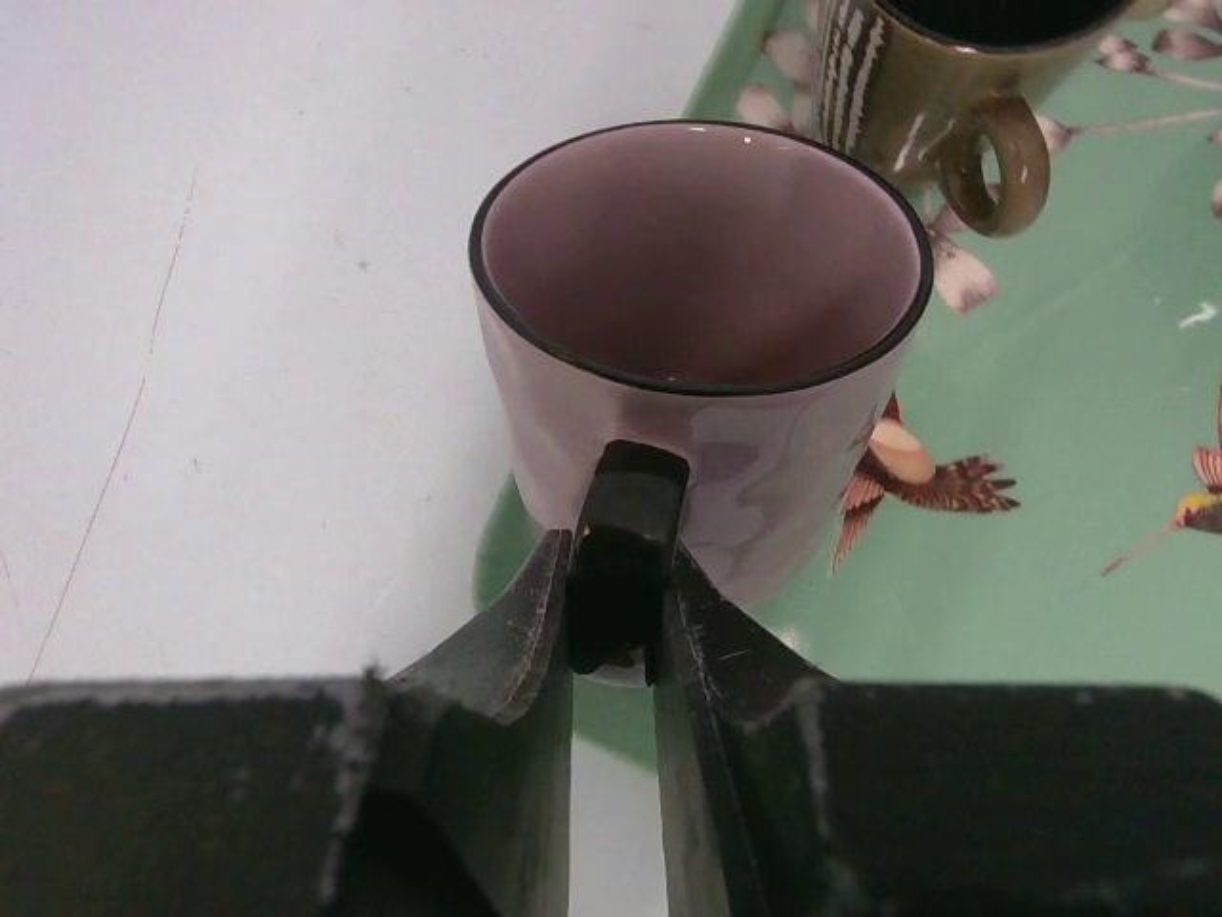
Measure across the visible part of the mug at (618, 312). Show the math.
Physical span ≈ 8.7 cm
Edges: (470, 257), (881, 412)
Span in the image = √((881 − 470)² + (412 − 257)²) = 439 px
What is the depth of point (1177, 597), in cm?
21.5
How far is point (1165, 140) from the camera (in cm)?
23.1
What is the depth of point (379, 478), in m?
0.239
